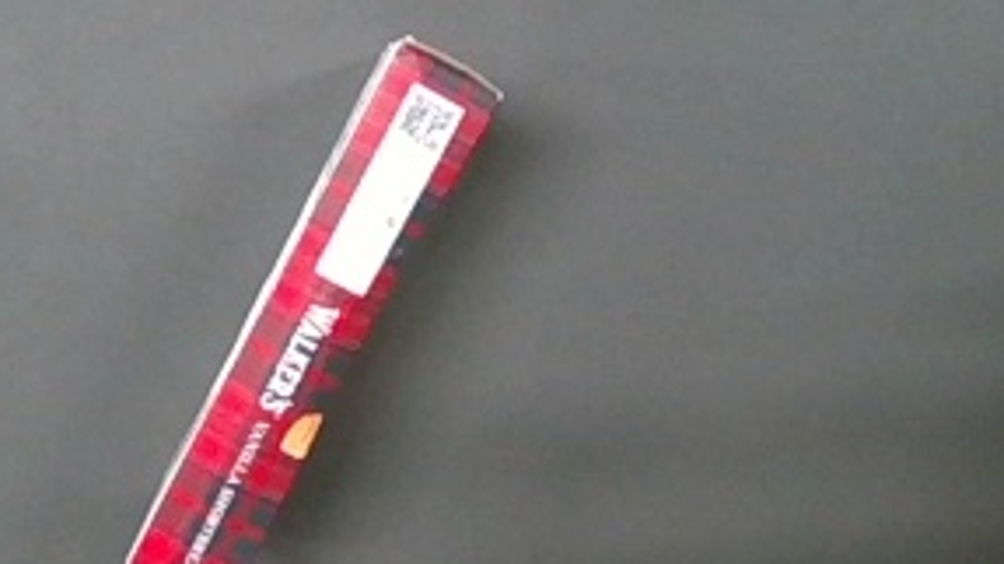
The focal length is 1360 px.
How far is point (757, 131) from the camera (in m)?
0.550
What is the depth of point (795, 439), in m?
0.568
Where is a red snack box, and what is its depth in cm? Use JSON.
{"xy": [421, 120], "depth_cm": 46.0}
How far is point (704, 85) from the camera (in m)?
0.547
